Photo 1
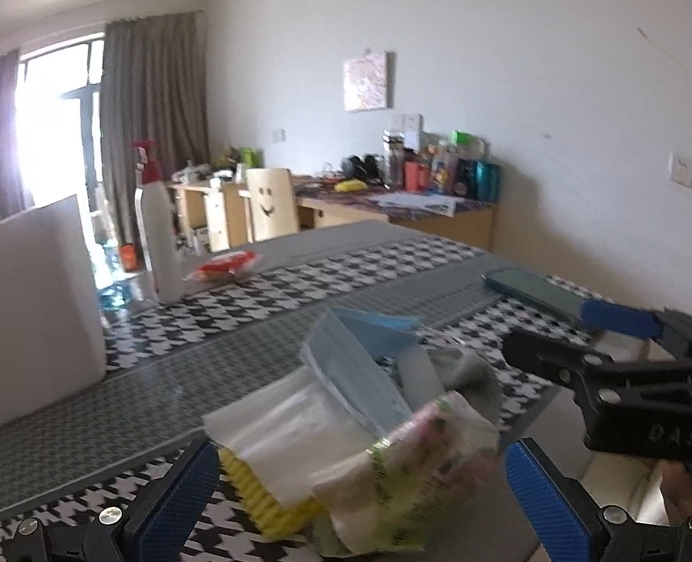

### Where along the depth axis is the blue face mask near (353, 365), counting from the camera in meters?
Approx. 0.189m

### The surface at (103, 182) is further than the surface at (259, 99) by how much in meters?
Approx. 0.454m

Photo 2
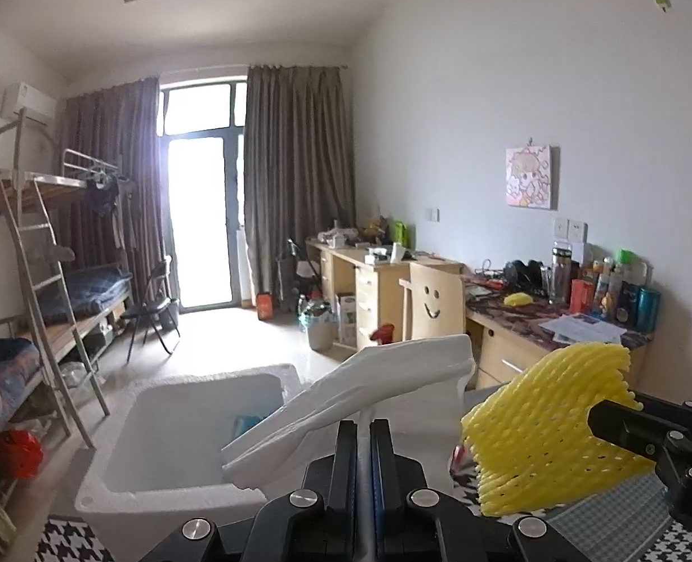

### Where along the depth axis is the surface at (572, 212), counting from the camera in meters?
Approx. 1.209m

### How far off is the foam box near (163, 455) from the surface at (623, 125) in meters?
Approx. 1.560m

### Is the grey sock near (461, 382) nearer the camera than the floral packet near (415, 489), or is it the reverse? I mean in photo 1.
The floral packet

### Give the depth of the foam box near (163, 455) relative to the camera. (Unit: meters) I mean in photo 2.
Approx. 0.271m

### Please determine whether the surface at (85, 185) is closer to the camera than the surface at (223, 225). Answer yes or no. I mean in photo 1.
No

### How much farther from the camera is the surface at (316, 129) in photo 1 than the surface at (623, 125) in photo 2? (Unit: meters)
1.016m

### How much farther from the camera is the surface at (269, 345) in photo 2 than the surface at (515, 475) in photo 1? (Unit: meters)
2.588m

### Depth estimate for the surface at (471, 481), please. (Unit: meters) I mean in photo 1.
Approx. 0.117m

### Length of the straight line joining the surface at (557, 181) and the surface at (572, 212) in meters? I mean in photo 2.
Approx. 0.163m

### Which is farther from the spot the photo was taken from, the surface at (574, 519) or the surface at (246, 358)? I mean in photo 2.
The surface at (246, 358)

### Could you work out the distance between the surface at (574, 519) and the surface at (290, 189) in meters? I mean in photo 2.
Approx. 3.677m

